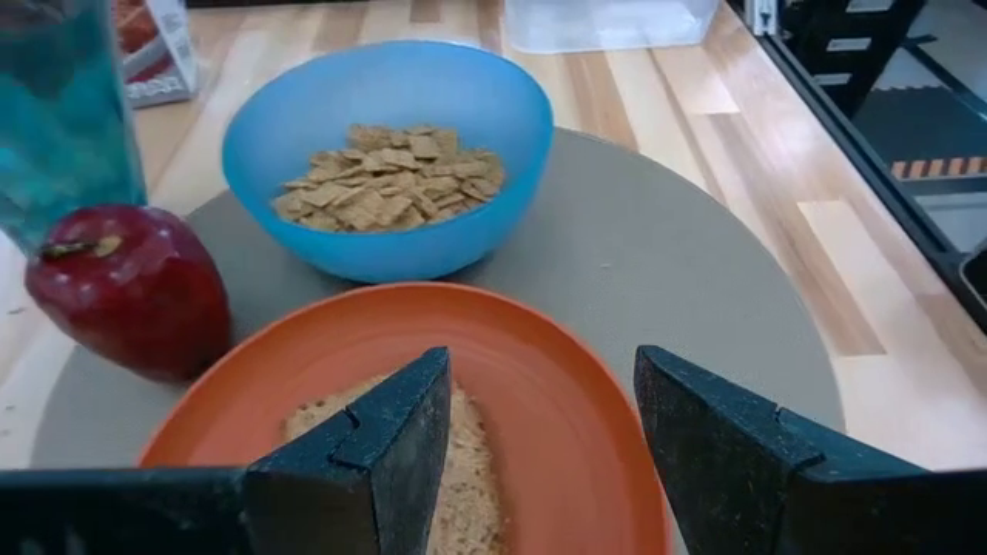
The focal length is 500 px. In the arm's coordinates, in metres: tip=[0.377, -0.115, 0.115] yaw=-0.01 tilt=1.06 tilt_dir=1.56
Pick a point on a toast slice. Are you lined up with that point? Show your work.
Toast slice: pixel (461, 478)
Going straight down, the gripper lands at: (525, 517)
Offset right in the image: about -0.024 m
Offset up in the image: about 0.012 m
Image right, in the arm's axes = (cos(yaw), sin(yaw)) = (cos(-0.01), sin(-0.01)) = (1.000, -0.010)
Image up, in the arm's axes = (-sin(yaw), cos(yaw)) = (0.010, 1.000)
Move = offset right * image right + offset up * image up = -0.024 * (1.000, -0.010) + 0.012 * (0.010, 1.000) = (-0.024, 0.012) m
Target = tip + move = (0.377, -0.115) + (-0.024, 0.012) = (0.353, -0.103) m
Length of the move = sqrt((-0.024)^2 + 0.012^2) = 0.027 m
Lined up (within 0.02 m)? 0.027 >= 0.02, so no
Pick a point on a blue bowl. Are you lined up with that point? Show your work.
Blue bowl: pixel (386, 154)
Going straight down, the gripper lands at: (525, 517)
Offset right in the image: about -0.078 m
Offset up in the image: about 0.194 m
Image right, in the arm's axes = (cos(yaw), sin(yaw)) = (cos(-0.01), sin(-0.01)) = (1.000, -0.010)
Image up, in the arm's axes = (-sin(yaw), cos(yaw)) = (0.010, 1.000)
Move = offset right * image right + offset up * image up = -0.078 * (1.000, -0.010) + 0.194 * (0.010, 1.000) = (-0.076, 0.195) m
Target = tip + move = (0.377, -0.115) + (-0.076, 0.195) = (0.301, 0.080) m
Length of the move = sqrt((-0.076)^2 + 0.195^2) = 0.209 m
Lined up (within 0.02 m)? 0.209 >= 0.02, so no
